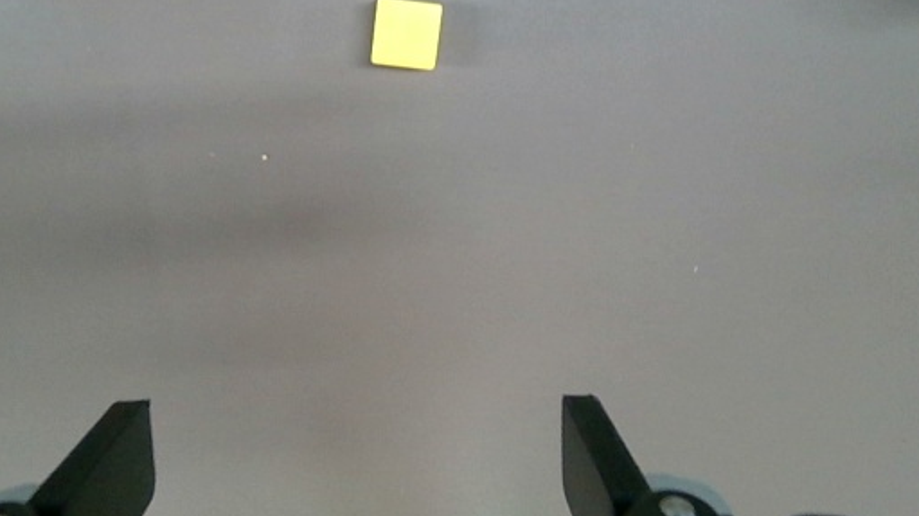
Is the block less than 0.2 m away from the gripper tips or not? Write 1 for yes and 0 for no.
0

